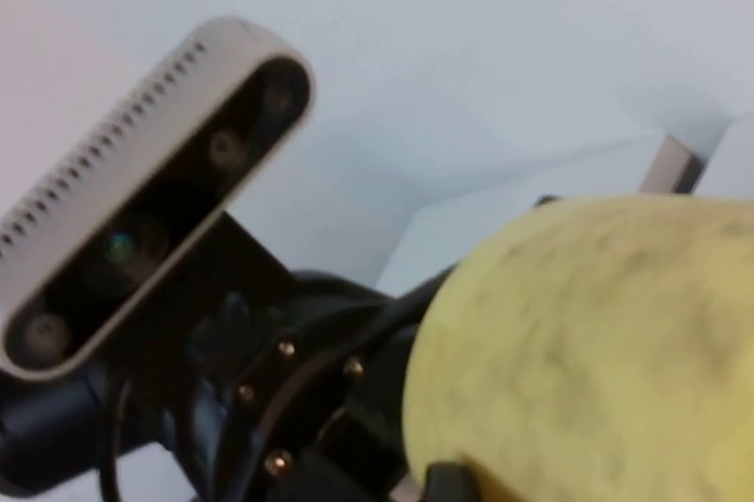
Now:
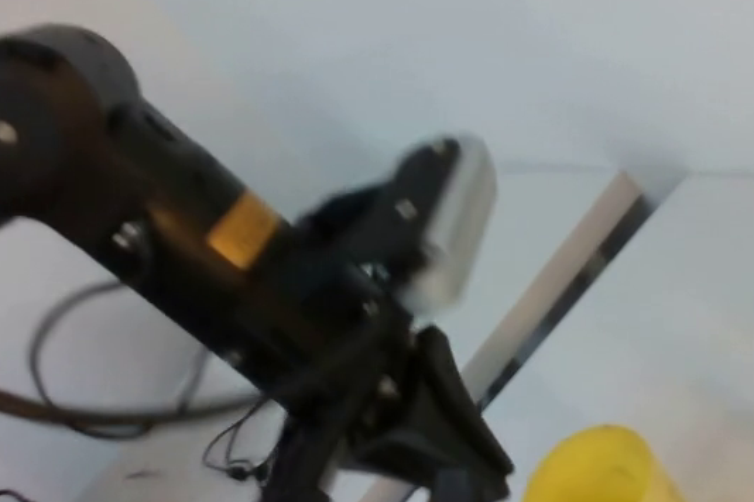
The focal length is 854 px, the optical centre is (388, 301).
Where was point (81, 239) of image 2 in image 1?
moved
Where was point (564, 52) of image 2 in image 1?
[576, 34]
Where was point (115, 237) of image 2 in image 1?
moved
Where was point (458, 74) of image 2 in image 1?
[483, 83]
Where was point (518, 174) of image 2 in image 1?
[568, 164]
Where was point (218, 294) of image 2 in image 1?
moved
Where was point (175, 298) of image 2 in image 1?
moved
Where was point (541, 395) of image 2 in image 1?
hidden
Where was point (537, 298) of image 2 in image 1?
hidden
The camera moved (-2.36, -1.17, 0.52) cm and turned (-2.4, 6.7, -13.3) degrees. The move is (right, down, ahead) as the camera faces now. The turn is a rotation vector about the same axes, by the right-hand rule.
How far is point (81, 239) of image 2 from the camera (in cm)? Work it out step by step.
In image 1: it moved, so can't triangulate
Depth: about 29.9 cm
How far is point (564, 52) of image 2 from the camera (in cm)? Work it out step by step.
In image 1: (576, 34)
Lens distortion: small
With the camera's turn undone = (576, 34) rotated by (2.4, -6.7, 13.3) degrees = (536, 40)
Shift in x = 536 - 564 = -28 px
Pixels from centre = 536 - 388 = 148 px
Depth = (focal length * move right - pixels from centre * move ahead) / shift = (854 * (-2.36) - 148 * 0.52) / (-28) = (-2015.44 - 76.96) / (-28) = -2092.4 / (-28) = 74.7 cm
